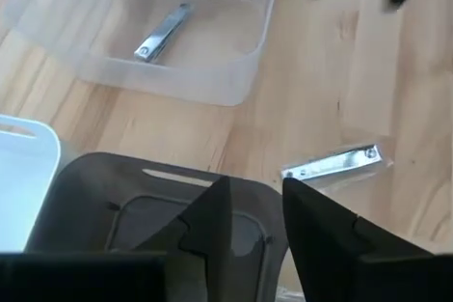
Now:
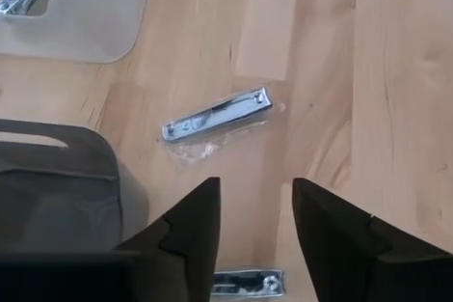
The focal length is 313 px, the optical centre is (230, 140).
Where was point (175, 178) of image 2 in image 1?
hidden
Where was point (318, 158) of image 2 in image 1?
[420, 212]
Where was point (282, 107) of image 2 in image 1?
[390, 163]
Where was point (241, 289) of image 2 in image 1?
out of view
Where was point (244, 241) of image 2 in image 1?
hidden
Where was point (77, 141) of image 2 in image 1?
[246, 190]
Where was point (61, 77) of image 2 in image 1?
[187, 115]
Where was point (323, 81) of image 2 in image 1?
[424, 140]
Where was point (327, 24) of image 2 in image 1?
[427, 86]
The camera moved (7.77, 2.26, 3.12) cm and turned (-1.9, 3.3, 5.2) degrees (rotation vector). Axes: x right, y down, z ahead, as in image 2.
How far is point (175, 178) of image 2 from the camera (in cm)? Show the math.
In image 1: hidden, so can't triangulate
Estimated depth ≈ 22.1 cm
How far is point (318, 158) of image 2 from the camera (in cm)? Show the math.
In image 1: (420, 212)
Lens distortion: small
Without the rotation = (420, 212) rotated by (1.9, -3.3, -5.2) degrees = (400, 183)
Parallax in x = 400 - 318 = 82 px
Pixels from centre = 400 - 230 = 170 px
Depth = (focal length × move right - pixels from centre × move ahead) / parallax = (313 × 7.77 - 170 × 3.12) / 82 = (2432.01 - 530.4) / 82 = 1901.61 / 82 = 23.2 cm
